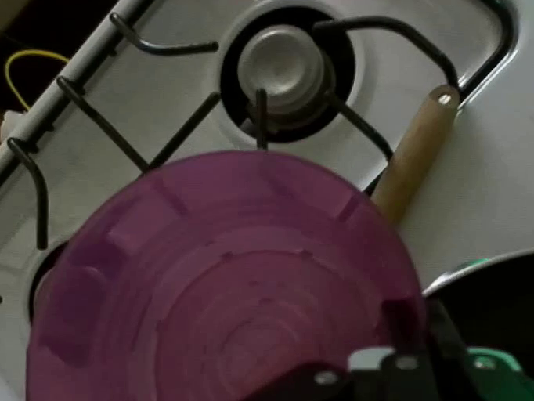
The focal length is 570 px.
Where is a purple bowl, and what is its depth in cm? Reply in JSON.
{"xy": [237, 306], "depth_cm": 19.1}
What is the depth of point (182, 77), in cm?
43.0
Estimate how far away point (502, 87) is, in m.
0.34
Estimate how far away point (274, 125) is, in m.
0.41
